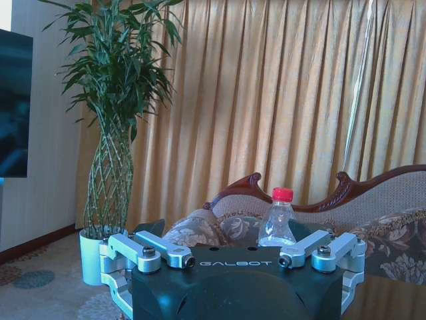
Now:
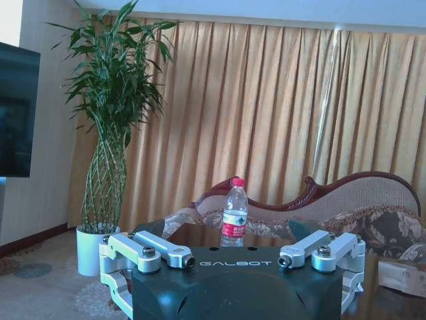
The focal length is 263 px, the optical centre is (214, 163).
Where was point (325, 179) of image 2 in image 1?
[358, 174]
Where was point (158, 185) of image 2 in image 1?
[170, 182]
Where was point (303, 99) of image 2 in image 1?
[332, 81]
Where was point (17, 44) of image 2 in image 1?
[9, 28]
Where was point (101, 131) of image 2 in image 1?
[103, 124]
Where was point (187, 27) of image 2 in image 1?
[197, 3]
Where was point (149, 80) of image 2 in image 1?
[155, 65]
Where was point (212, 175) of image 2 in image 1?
[228, 170]
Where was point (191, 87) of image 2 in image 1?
[203, 73]
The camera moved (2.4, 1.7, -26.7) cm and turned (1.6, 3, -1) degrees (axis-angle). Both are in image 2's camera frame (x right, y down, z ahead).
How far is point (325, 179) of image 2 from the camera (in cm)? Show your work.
Same point in image 1: (358, 174)
Lens distortion: small
Corrected for the turn = (358, 174) rotated by (-1.6, -3, 1) degrees = (341, 183)
Disparity in x = 341 − 325 = 16 px
Pixels from centre = 341 − 214 = 127 px
Depth = (focal length × move right − pixels from centre × move ahead) ÷ disparity = (263 × 2.4 − 127 × (-26.7)) ÷ 16 = (631.2 − (-3390.9)) ÷ 16 = 4022.1 ÷ 16 = 251.4 cm
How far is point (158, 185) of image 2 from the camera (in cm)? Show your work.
Same point in image 1: (170, 182)
Lens distortion: small
Corrected for the turn = (170, 182) rotated by (-1.6, -3, 1) degrees = (155, 189)
Disparity in y = 189 − 185 = 4 px, too small to triangulate
Depth ≈ 273.0 cm
